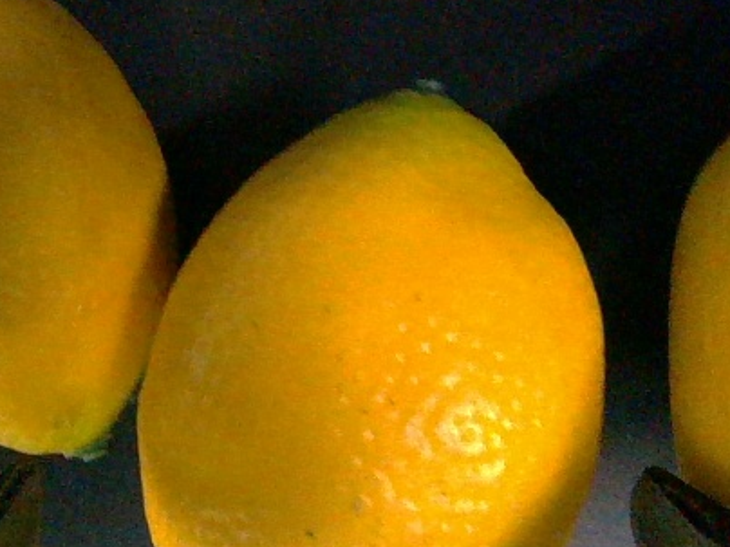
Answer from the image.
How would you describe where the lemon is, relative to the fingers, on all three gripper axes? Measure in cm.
0.3 cm right, then 2.4 cm up, then 1.0 cm back.
